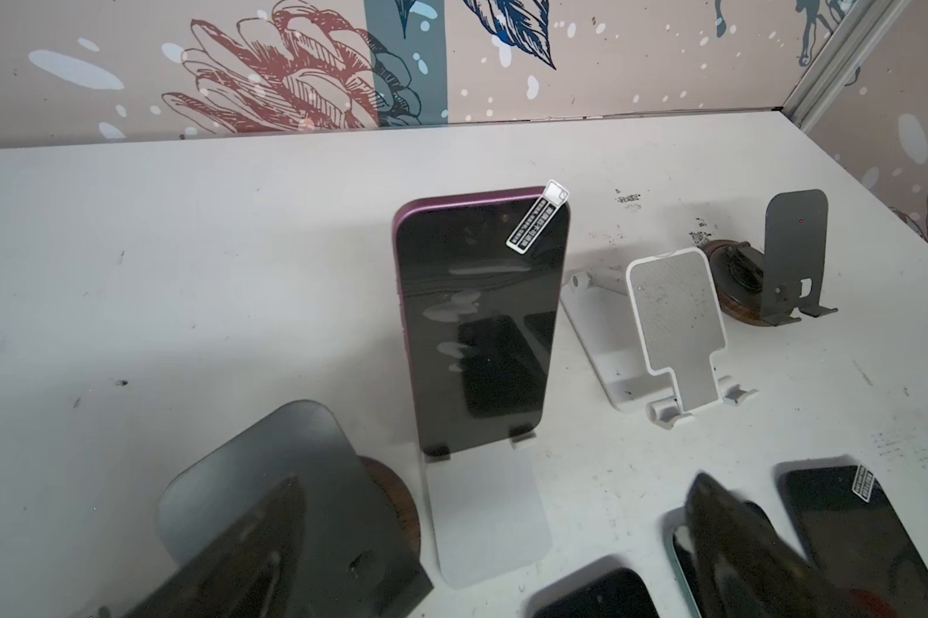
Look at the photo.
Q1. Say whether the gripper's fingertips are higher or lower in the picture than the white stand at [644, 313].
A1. Lower

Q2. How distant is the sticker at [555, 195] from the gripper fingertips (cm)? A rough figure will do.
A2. About 10 cm

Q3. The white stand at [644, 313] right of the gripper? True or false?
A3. True

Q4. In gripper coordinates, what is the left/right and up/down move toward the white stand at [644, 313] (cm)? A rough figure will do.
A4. Right by 10 cm, down by 5 cm

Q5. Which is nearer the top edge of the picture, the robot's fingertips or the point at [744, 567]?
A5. The robot's fingertips

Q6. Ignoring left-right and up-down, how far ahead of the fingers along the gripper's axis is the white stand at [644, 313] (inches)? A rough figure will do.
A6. About 6 in

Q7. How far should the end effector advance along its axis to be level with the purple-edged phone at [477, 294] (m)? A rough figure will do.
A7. About 0.08 m

